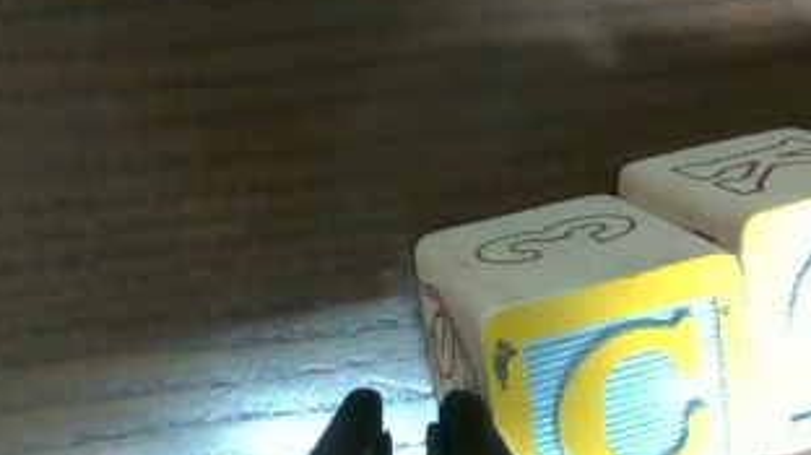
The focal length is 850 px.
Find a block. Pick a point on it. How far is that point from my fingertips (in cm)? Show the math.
Where the fingertips would meet: pixel (395, 442), depth ≈ 9.5 cm
Block: pixel (580, 297), depth ≈ 8.8 cm
Ahead = object depth − fingertip depth = 8.8 − 9.5 = -0.7 cm
Right of the fingertips ≈ 1.9 cm
Down from the fingertips ≈ -1.8 cm
Straight-line distance = √(ahead² + right² + down²) = √((-0.7)² + 1.9² + (-1.8)²) = 2.7 cm
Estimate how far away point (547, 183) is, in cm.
11.8
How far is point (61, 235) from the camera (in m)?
0.10
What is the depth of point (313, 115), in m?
0.11
